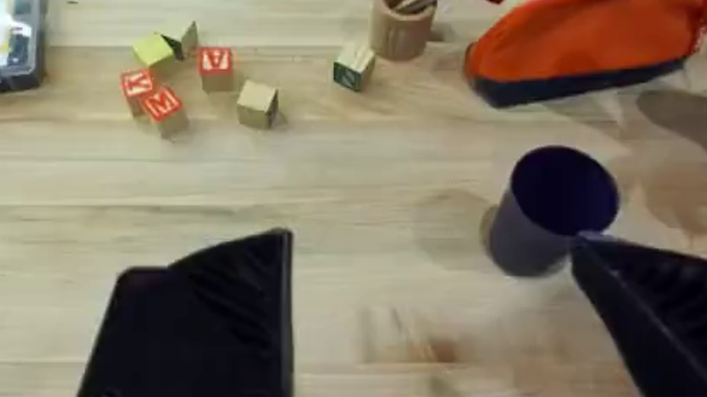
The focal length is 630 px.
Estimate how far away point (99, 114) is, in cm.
60.6
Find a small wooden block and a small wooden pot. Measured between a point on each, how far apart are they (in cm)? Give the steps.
Small wooden block: pixel (258, 99), depth ≈ 57.6 cm
Small wooden pot: pixel (396, 33), depth ≈ 60.2 cm
Gap across the image ≈ 14.7 cm
Depth gap = 60.2 − 57.6 = 2.6 cm
Straight-line distance = √(gap across the image² + depth gap²) = √(14.7² + 2.6²) = 14.9 cm
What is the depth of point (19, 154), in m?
0.585
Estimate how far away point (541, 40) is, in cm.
56.9
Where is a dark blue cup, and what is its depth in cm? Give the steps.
Position in the image: (559, 204)
Edge pixels: (490, 246), (600, 166)
Span in the image = √((600 − 490)² + (246 − 166)²) = 136 px
True span ≈ 10.4 cm
Depth = focal length × true span / span in the image = 630 × 10.4 / 136 = 48.2 cm
